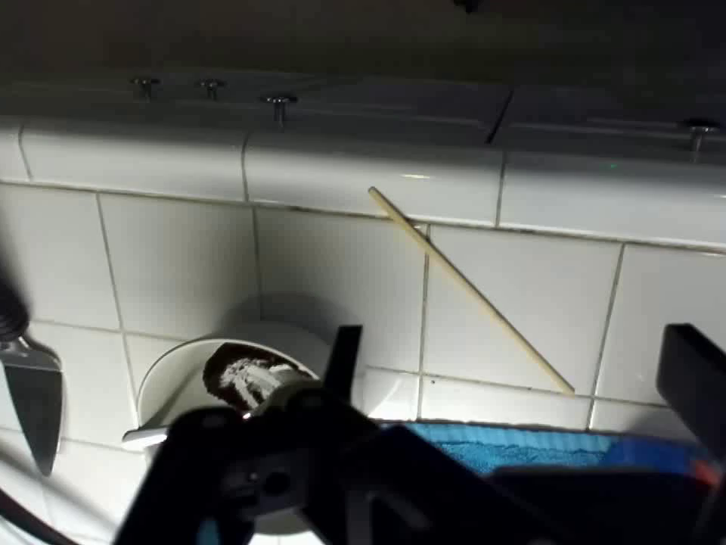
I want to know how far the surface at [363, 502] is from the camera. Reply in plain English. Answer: The surface at [363, 502] appears at a camera distance of 3.7 in.
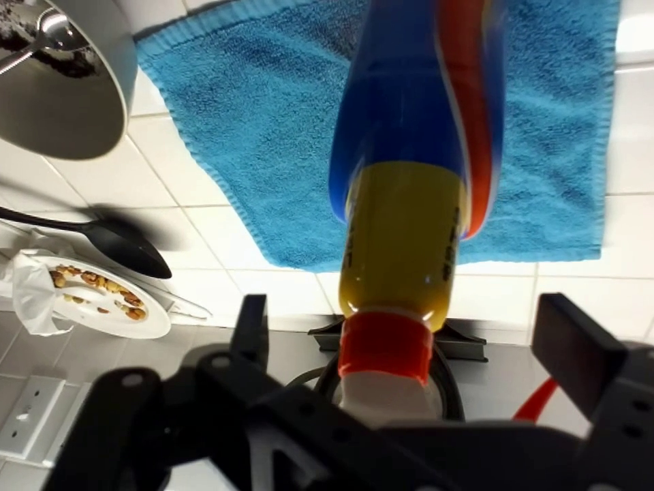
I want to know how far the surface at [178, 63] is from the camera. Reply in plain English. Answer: The surface at [178, 63] appears at a camera distance of 14.4 in.
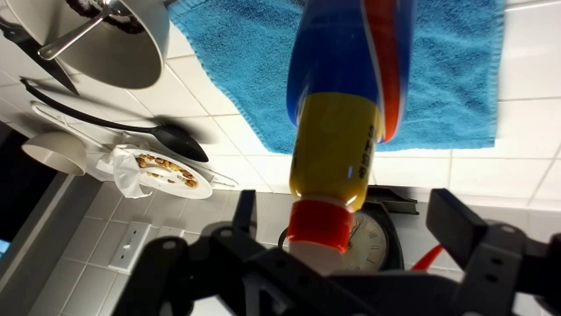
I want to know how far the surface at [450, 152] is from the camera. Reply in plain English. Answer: The surface at [450, 152] appears at a camera distance of 17.2 in.
